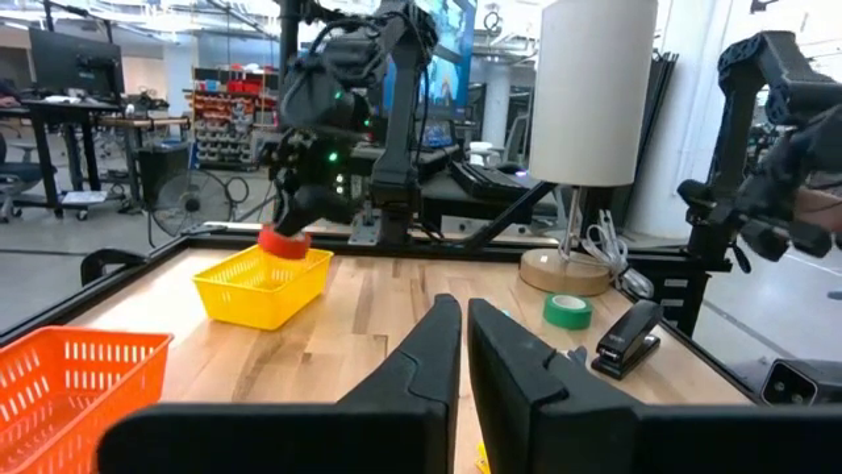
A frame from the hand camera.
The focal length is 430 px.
> where is the black stapler relative to the camera? answer as x, y, z in cm, using x right, y up, z backward.
[20.4, -10.4, -42.7]
